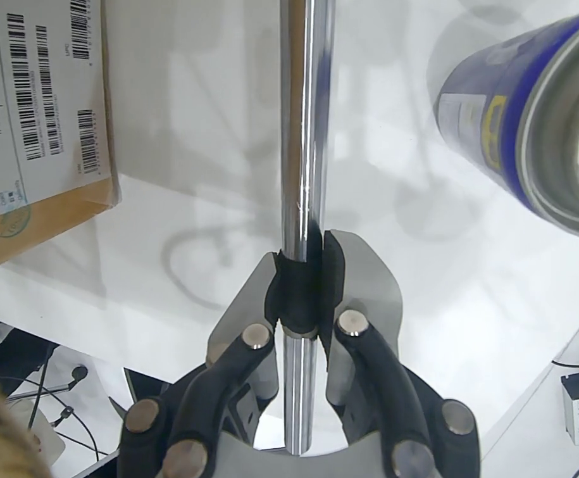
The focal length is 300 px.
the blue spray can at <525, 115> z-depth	5.3 cm
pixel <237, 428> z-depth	7.3 cm
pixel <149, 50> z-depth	15.9 cm
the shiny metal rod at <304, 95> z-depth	9.1 cm
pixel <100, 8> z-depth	15.6 cm
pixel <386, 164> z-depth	15.2 cm
